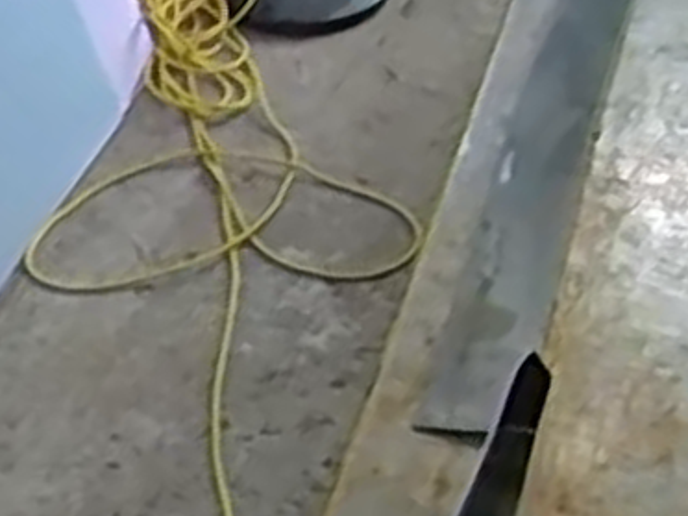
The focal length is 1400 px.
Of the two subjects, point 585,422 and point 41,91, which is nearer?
point 585,422

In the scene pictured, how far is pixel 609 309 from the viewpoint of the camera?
53.1 centimetres

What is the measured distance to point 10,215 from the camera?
195.4 cm

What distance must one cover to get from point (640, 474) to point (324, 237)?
1.313 m

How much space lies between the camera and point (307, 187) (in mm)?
1865

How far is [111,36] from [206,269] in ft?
1.319

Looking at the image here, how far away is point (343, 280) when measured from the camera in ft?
5.607

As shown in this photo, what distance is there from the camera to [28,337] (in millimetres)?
1671

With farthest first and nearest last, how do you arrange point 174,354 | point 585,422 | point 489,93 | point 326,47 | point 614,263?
point 326,47 > point 174,354 > point 489,93 > point 614,263 > point 585,422

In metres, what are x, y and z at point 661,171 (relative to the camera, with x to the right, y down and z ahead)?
(0.136, -0.037, 0.589)

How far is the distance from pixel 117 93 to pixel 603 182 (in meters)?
1.447

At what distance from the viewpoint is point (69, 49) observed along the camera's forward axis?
1.912 metres

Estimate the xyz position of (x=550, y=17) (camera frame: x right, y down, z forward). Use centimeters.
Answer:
(10.3, -12.0, 68.9)

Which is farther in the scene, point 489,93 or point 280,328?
point 280,328

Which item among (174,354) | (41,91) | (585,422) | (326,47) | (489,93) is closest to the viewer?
(585,422)

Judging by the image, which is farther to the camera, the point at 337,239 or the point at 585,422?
the point at 337,239

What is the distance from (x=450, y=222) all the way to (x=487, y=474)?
0.127 meters

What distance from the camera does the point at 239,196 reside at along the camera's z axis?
1861mm

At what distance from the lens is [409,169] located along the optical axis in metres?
1.873

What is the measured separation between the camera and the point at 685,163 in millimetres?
592

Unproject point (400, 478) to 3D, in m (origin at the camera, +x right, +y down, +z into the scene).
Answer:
(0.019, 0.074, 0.475)

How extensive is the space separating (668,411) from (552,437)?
0.141 feet

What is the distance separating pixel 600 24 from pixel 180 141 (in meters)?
1.349
